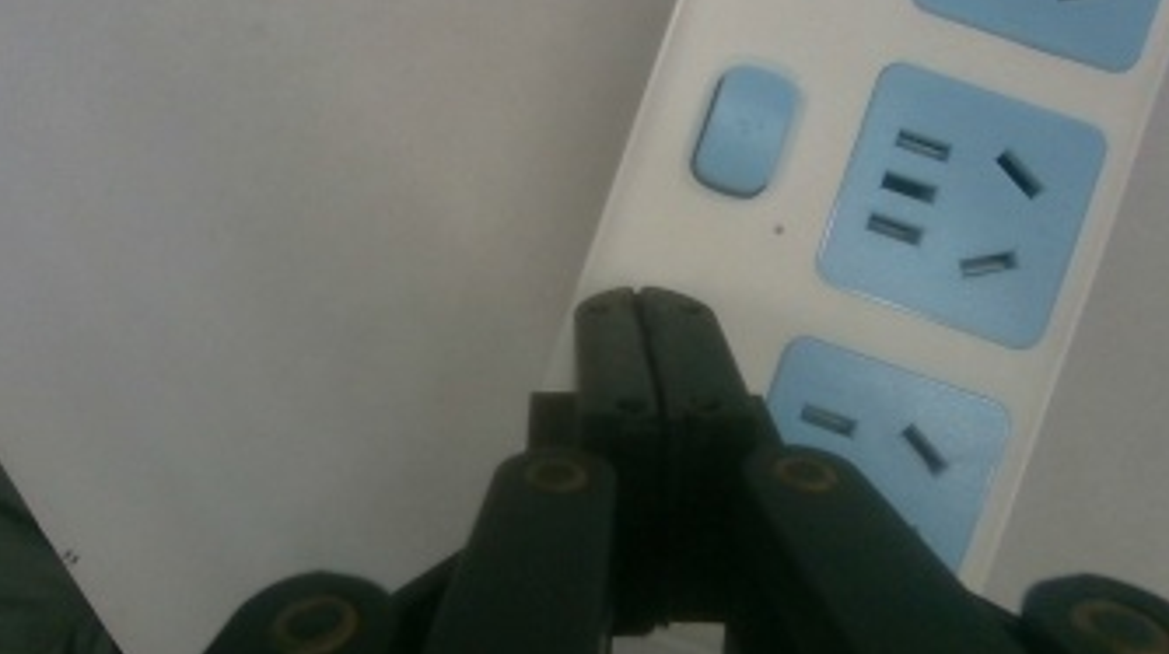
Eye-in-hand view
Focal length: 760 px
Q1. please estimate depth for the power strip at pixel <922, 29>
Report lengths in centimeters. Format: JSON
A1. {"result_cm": 10.9}

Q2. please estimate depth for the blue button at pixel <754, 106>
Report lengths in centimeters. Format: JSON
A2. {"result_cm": 10.8}

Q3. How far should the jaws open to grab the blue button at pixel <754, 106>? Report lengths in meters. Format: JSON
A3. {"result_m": 0.011}

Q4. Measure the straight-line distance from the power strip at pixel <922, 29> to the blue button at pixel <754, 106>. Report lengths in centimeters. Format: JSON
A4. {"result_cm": 2.7}

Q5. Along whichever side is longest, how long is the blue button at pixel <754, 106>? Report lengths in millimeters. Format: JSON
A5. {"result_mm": 18}

